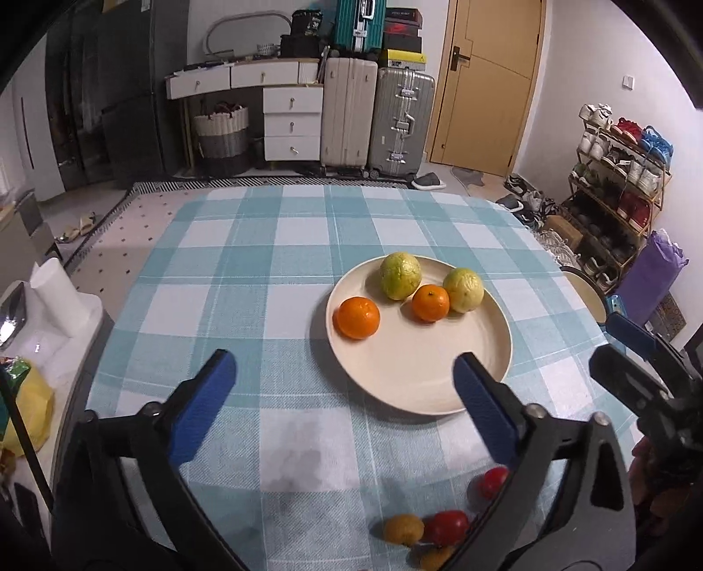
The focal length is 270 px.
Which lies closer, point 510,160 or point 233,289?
point 233,289

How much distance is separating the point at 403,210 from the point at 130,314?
1.640 feet

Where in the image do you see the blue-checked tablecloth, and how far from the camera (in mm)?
(273, 272), 358 mm

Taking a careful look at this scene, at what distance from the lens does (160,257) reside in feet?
1.18

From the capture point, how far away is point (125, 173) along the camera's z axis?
1576 millimetres

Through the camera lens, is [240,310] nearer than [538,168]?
Yes

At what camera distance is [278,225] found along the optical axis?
44.2 centimetres

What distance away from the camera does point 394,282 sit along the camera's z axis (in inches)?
12.14

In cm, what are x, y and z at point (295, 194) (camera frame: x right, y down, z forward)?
(-10.0, -16.4, 52.6)

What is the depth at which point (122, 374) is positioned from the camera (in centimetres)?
21.4

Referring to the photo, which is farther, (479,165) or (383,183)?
(479,165)

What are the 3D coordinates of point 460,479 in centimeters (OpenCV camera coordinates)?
(10.6, 18.8, 17.8)

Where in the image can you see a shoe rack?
[620,184]

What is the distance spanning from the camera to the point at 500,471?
0.16 m

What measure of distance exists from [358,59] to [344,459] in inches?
70.46

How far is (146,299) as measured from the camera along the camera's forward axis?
0.30m

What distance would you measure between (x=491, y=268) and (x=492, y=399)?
15.05 inches

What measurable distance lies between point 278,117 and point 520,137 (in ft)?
7.40

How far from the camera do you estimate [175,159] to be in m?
1.59

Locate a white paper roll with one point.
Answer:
[57, 294]

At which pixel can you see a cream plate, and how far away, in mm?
[409,378], 257 mm
